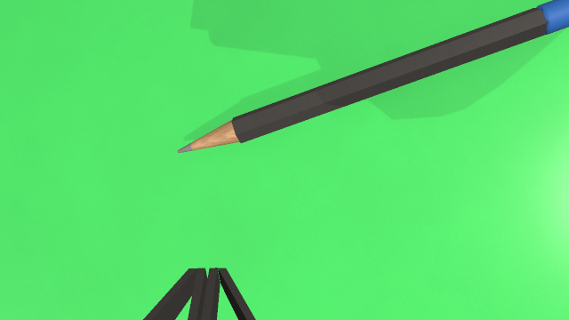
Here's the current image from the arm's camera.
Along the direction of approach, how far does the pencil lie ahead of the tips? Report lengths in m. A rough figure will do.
Approx. 0.08 m.
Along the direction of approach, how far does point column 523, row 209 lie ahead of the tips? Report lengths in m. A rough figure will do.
Approx. 0.05 m.
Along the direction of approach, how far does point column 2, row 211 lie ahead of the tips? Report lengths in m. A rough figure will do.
Approx. 0.08 m.
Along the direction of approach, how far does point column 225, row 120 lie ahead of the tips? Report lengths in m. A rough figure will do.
Approx. 0.09 m.
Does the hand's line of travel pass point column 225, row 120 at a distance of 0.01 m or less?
Nope.
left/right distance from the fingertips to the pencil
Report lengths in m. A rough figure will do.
Right 0.05 m.
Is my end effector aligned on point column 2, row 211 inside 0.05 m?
Nope.
